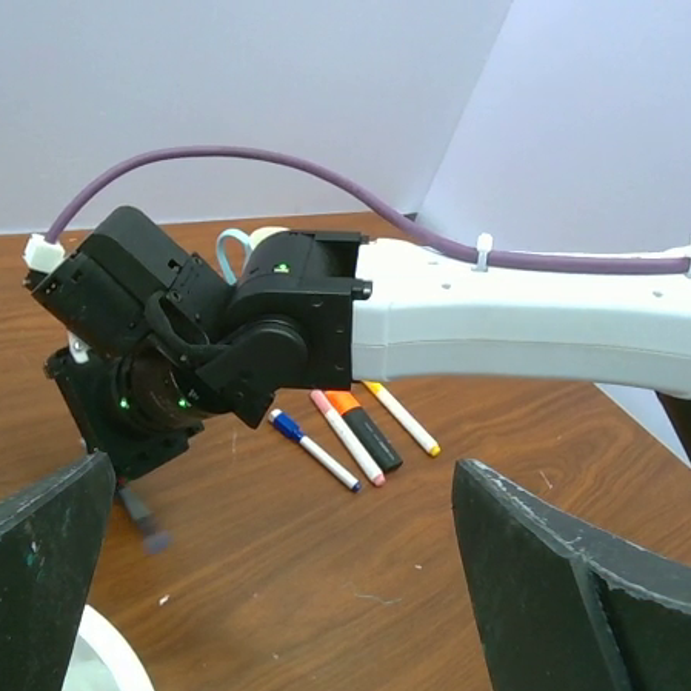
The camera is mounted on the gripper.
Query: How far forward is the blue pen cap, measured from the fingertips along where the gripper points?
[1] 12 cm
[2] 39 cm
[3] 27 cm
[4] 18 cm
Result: 3
